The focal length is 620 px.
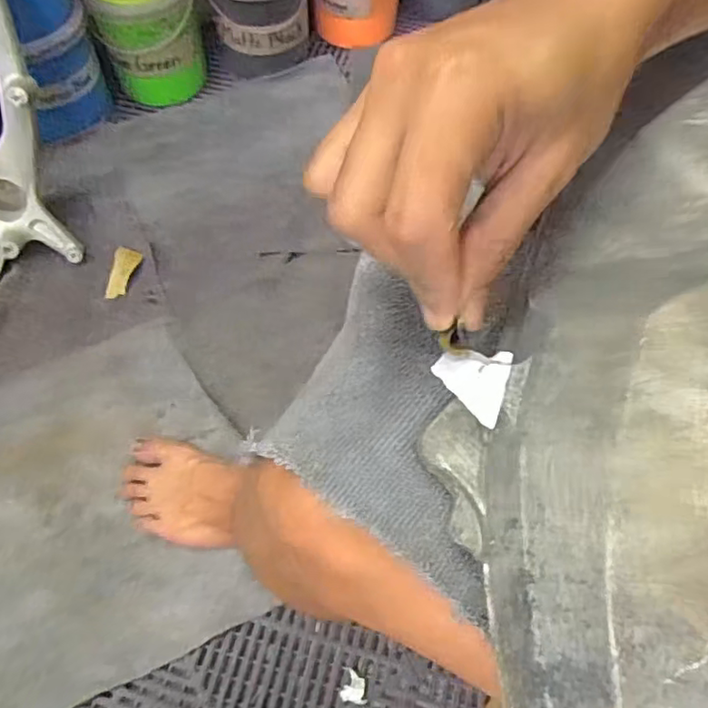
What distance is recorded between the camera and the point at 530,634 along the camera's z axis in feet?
0.606

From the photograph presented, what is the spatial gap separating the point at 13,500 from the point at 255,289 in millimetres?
380

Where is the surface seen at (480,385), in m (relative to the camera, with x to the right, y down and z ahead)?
(0.044, 0.011, 0.215)

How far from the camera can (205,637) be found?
63.6 cm

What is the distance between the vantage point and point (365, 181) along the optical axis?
196 millimetres

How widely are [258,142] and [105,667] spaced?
2.361 ft

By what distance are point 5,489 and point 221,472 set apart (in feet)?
0.863

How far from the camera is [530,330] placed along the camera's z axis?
228 millimetres

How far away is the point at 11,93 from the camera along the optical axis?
699 mm

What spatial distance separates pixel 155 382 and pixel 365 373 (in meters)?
0.572

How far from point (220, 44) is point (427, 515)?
3.042 ft

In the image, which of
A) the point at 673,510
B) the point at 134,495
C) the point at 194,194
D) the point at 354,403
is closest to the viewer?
the point at 673,510

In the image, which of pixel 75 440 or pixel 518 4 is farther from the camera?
pixel 75 440

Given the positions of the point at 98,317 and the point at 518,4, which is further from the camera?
the point at 98,317

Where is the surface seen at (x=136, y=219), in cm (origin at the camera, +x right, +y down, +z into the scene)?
(-30.6, -19.0, 87.6)

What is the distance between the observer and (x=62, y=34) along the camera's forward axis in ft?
2.693

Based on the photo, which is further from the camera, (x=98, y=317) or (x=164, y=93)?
(x=164, y=93)

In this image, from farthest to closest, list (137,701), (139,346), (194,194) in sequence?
(194,194) > (139,346) > (137,701)

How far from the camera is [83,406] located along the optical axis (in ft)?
2.460

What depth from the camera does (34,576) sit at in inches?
26.22

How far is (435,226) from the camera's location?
0.593 ft

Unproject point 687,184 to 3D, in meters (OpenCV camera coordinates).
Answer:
(0.124, -0.063, 0.231)

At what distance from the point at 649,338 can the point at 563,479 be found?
5.1 cm
